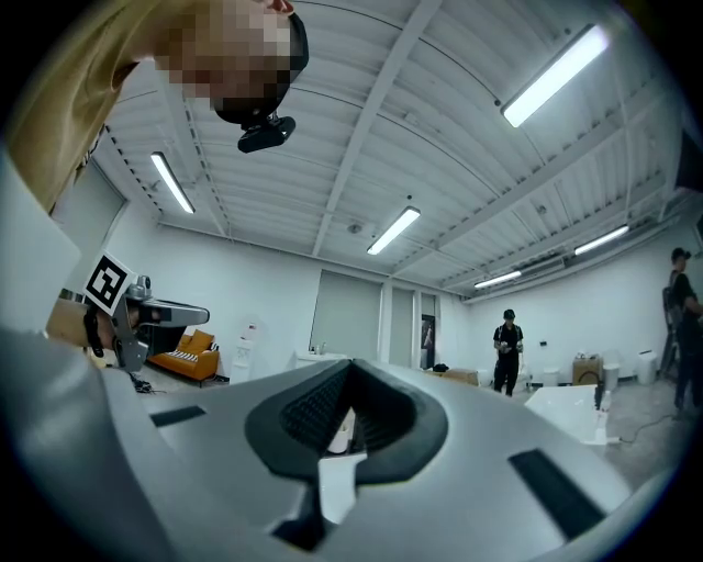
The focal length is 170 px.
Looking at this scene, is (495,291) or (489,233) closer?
(489,233)

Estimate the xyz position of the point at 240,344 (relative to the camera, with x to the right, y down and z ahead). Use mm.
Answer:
(-1733, 1060, 2280)

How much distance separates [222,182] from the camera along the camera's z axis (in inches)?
69.81

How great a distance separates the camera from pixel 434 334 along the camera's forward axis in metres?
3.995

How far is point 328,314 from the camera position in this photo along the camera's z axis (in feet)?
10.731

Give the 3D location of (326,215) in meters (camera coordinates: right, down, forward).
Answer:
(-0.288, -0.827, 2.116)

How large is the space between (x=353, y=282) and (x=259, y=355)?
92.51 inches

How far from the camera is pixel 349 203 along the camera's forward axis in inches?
81.73

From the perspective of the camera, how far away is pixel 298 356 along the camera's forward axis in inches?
93.71

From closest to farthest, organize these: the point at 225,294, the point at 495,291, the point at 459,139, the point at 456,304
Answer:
the point at 459,139 → the point at 225,294 → the point at 495,291 → the point at 456,304

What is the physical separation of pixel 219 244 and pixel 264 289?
1424mm

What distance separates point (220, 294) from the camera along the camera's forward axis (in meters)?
2.660

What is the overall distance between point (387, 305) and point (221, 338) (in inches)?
133.03

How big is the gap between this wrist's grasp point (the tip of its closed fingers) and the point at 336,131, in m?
1.766

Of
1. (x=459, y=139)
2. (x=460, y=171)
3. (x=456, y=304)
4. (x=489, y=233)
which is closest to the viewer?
(x=459, y=139)

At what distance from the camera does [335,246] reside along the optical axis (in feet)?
10.237

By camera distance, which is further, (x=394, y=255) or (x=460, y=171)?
(x=394, y=255)

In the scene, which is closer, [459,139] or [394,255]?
[459,139]

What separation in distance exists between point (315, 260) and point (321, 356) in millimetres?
1876

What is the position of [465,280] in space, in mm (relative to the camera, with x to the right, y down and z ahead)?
(2701, 58, 3389)

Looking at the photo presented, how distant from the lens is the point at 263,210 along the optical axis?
7.561 ft

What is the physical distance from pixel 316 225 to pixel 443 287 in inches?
134.11

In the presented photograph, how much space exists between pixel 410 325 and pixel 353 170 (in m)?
3.513

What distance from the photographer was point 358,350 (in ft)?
10.680

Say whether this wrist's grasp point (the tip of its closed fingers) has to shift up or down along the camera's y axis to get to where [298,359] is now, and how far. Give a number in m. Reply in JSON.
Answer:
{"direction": "down", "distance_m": 1.196}

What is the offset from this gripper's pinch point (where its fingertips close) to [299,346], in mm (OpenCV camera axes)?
(-881, 1184, 2705)

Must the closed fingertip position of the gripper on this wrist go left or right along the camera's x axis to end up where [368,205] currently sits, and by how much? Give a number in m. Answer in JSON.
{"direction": "right", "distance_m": 0.270}
